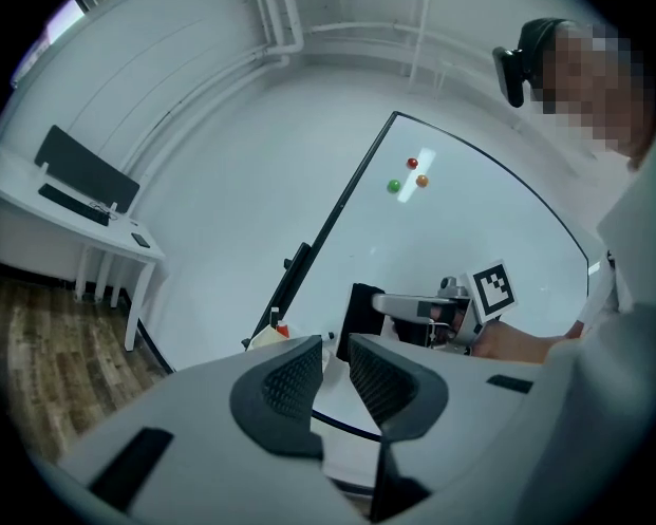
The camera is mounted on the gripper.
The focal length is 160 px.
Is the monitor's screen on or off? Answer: It looks off.
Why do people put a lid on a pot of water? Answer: A lid traps heat, so the water boils faster.
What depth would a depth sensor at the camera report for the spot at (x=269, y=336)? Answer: ~0.254 m
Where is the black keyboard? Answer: It is on the white desk, in front of the monitor.
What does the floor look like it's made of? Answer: It looks like wooden planks.
